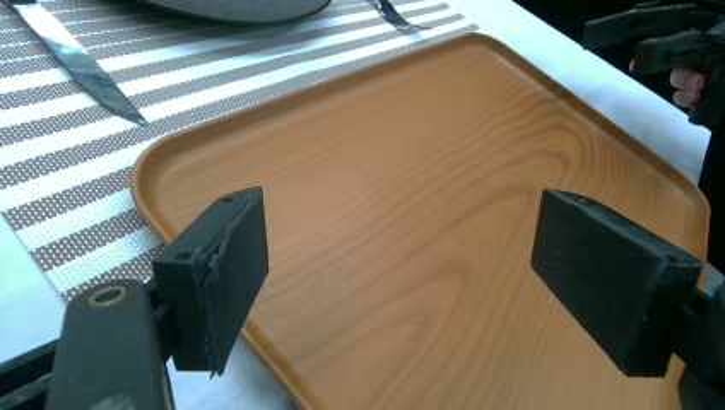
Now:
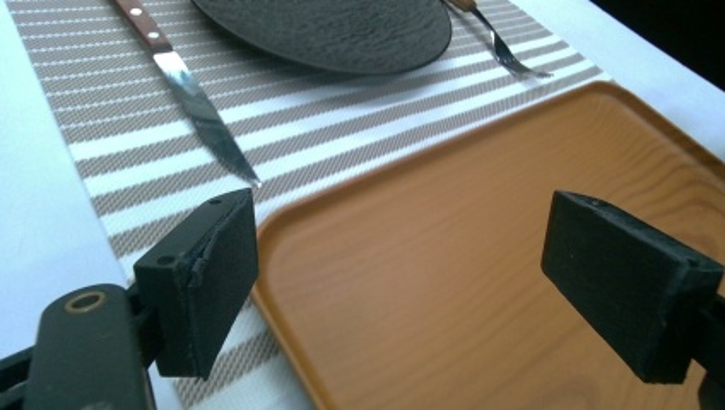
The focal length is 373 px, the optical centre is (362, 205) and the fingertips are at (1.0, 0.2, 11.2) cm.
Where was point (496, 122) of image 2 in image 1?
[379, 65]
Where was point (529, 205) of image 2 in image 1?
[412, 132]
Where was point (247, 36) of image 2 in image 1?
out of view
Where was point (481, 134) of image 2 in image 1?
[365, 75]
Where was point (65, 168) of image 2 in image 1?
out of view
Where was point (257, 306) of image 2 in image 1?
[150, 223]
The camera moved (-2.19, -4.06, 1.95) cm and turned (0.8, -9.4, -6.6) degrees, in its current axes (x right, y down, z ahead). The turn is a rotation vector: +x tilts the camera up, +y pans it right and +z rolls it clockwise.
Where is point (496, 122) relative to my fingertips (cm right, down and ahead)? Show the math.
In image 1: (379, 65)
Lens distortion: small
With the camera's turn undone = (379, 65) rotated by (-0.8, 9.4, 6.6) degrees = (457, 74)
Disparity in y = 74 - 122 = -48 px
Pixels from centre = 74 - 205 = -131 px
Depth = (focal length · move down - pixels from centre · move ahead) / disparity = (373 · (-4.06) - (-131) · 1.95) / (-48) = (-1514.38 - (-255.45)) / (-48) = -1258.93 / (-48) = 26.2 cm
Right of the camera = (x - centre x) · depth / focal length = (496 - 362) · 26.2 / 373 = 9.4 cm
Down from the camera = (y - centre y) · depth / focal length = (122 - 205) · 26.2 / 373 = -5.8 cm
Offset = (right, down, depth) - fingertips = (9.4, -5.8, 26.2) - (1.0, 0.2, 11.2) = (8.4, -6.0, 15.0) cm
Would the fingertips close on that exact spot? no
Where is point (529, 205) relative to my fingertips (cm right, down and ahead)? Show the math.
In image 1: (412, 132)
Lens distortion: small
With the camera's turn undone = (412, 132) rotated by (-0.8, 9.4, 6.6) degrees = (484, 145)
Disparity in y = 145 - 205 = -60 px
Pixels from centre = 145 - 205 = -60 px
Depth = (focal length · move down - pixels from centre · move ahead) / disparity = (373 · (-4.06) - (-60) · 1.95) / (-60) = (-1514.38 - (-117)) / (-60) = -1397.38 / (-60) = 23.3 cm
Right of the camera = (x - centre x) · depth / focal length = (529 - 362) · 23.3 / 373 = 10.4 cm
Down from the camera = (y - centre y) · depth / focal length = (205 - 205) · 23.3 / 373 = 0.0 cm
Offset = (right, down, depth) - fingertips = (10.4, 0.0, 23.3) - (1.0, 0.2, 11.2) = (9.4, -0.2, 12.1) cm
Would the fingertips close on that exact spot? no
